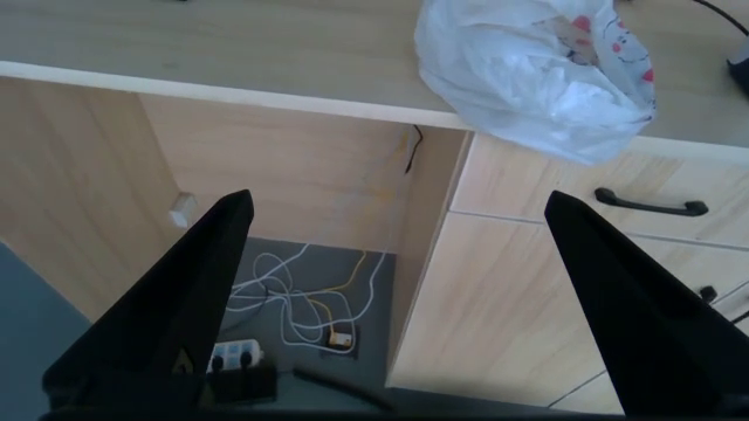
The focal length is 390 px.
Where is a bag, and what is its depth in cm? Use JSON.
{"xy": [538, 70], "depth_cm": 32.0}
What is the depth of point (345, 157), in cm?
106.6
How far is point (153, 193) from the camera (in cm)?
109.4
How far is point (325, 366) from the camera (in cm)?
114.7
